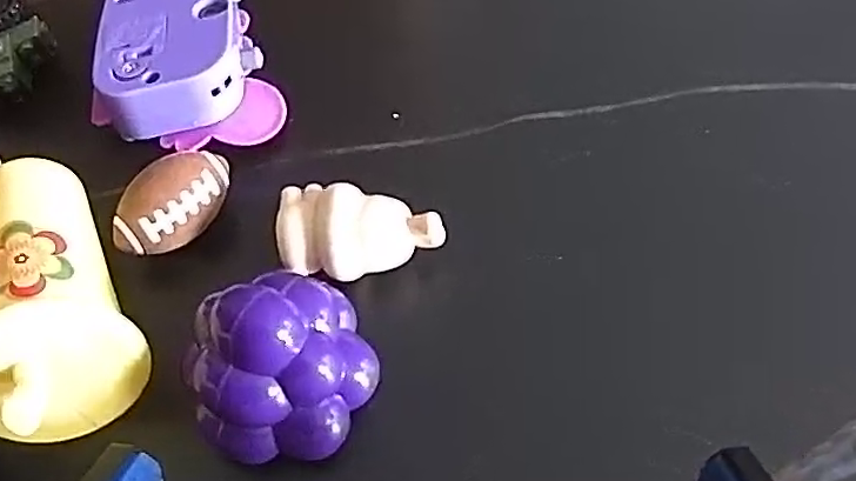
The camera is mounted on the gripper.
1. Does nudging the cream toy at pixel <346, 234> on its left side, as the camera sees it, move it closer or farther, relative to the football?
Farther
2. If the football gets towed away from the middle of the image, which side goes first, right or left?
Left
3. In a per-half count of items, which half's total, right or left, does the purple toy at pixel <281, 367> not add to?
Right
